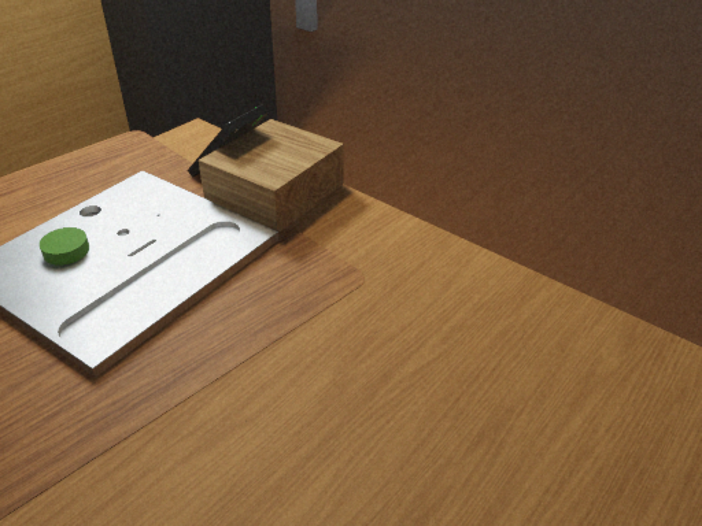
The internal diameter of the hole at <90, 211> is 2.1cm.
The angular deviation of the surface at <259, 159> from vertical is 90°.
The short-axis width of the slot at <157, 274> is 3.5cm.
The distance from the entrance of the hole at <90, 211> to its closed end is 0.9cm.
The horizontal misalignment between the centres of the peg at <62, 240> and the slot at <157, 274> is 9.8cm.
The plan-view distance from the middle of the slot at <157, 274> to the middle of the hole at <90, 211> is 13.5cm.
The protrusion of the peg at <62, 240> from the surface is 1.3cm.
